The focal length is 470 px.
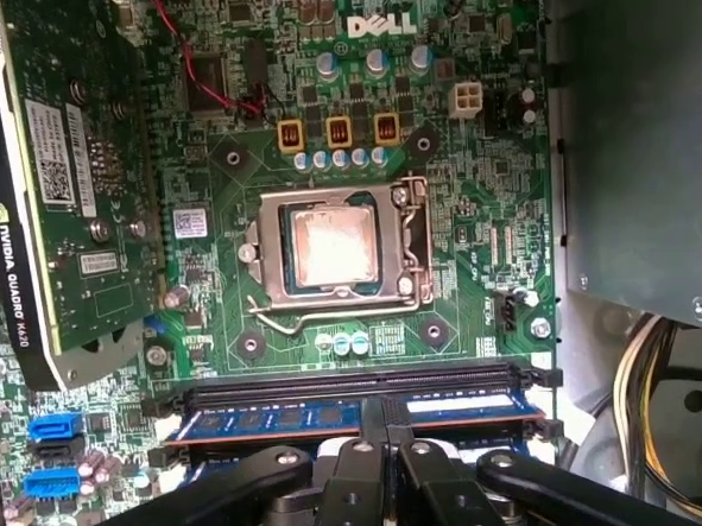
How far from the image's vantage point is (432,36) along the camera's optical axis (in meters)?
0.18

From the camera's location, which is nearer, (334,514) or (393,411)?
(334,514)

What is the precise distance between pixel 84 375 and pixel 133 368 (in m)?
0.06

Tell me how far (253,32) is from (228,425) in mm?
150

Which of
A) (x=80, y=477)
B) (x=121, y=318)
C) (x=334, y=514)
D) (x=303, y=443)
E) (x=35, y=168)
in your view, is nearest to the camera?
(x=334, y=514)

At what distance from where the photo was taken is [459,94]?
178mm

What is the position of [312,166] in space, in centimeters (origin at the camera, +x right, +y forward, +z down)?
(-1.5, 18.4, -3.7)

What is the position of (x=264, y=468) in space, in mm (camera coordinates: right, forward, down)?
(-19, 104, 46)

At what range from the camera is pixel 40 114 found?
11.9 cm

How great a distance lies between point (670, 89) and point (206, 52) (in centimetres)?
15.7

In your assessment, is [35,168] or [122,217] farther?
[122,217]

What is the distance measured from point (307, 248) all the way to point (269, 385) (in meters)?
0.06

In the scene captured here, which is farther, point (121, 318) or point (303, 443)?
point (303, 443)

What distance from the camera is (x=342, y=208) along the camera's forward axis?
18.2 cm

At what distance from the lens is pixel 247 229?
18.5 centimetres

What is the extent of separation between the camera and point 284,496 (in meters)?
0.10

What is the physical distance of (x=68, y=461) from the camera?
0.19m

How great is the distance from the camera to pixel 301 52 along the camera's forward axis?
0.18 m

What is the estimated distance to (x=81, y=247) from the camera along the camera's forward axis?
130 mm

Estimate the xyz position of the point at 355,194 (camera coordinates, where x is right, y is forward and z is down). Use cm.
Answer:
(0.2, 18.2, -2.7)

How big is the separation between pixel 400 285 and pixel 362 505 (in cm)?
10.9

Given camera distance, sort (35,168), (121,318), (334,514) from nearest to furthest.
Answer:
(334,514) → (35,168) → (121,318)

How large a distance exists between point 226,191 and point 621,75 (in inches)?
5.70
